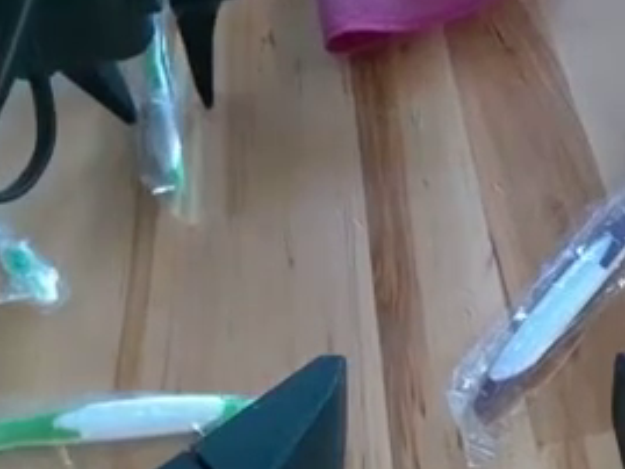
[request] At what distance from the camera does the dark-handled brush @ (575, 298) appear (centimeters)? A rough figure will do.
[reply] It's 23 centimeters away.
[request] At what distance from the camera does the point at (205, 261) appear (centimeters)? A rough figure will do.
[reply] It's 30 centimeters away.
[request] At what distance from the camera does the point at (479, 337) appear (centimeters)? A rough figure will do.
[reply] It's 24 centimeters away.
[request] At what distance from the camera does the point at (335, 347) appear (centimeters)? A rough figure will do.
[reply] It's 26 centimeters away.
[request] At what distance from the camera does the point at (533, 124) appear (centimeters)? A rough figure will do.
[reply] It's 28 centimeters away.
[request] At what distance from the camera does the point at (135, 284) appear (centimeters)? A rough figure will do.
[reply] It's 30 centimeters away.
